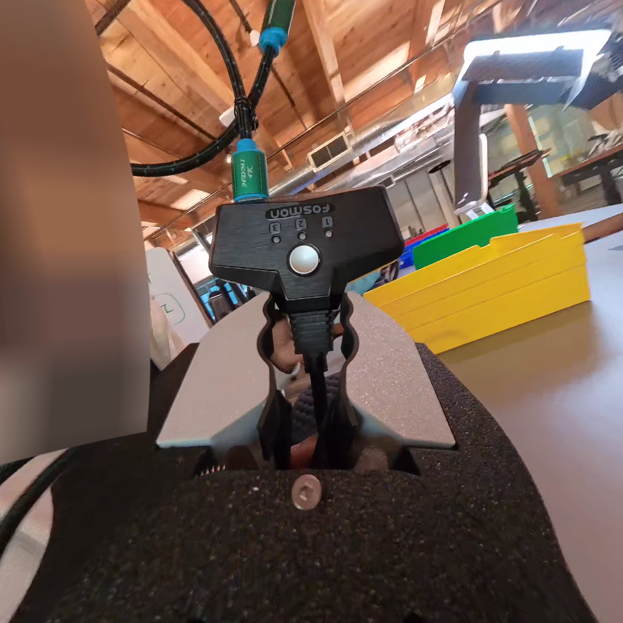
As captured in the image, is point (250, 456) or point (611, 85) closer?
point (250, 456)

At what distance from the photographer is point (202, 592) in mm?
39

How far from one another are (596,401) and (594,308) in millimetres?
189

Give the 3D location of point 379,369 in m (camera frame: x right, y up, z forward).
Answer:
(0.022, -0.018, 0.083)

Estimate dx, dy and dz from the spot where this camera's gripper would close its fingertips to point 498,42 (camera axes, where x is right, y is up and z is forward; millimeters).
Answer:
(443, 624, 471)

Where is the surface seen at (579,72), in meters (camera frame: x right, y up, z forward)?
(0.563, 0.502, 0.549)

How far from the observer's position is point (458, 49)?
3910 mm

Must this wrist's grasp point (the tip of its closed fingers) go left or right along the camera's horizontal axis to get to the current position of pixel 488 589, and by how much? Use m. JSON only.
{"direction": "right", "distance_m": 0.029}

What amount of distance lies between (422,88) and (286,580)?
550.4 centimetres

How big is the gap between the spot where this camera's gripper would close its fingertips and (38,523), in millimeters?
213

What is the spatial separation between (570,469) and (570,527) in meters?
0.040

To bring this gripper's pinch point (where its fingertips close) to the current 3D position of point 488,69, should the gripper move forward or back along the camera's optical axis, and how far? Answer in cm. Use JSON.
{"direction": "forward", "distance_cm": 48.3}

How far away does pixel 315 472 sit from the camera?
0.053 m

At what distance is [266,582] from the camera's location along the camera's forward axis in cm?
4.0

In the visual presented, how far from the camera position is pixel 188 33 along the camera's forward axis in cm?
241.4

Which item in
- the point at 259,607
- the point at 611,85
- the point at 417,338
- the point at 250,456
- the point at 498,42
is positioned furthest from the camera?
the point at 611,85

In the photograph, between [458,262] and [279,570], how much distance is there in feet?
1.932

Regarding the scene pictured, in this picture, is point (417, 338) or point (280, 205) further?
point (417, 338)

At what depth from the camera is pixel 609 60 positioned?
601mm

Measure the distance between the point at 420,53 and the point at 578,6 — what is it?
222.8 centimetres

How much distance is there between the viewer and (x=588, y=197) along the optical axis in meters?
4.296

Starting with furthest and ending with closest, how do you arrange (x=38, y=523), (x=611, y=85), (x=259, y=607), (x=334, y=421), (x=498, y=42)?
(x=611, y=85), (x=498, y=42), (x=38, y=523), (x=334, y=421), (x=259, y=607)

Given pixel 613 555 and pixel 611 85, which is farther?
pixel 611 85

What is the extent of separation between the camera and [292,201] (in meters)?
0.122

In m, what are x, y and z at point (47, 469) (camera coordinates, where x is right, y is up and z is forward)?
(-0.107, -0.064, 0.106)

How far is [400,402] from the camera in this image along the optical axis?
7.2 cm

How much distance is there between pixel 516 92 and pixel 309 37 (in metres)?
3.383
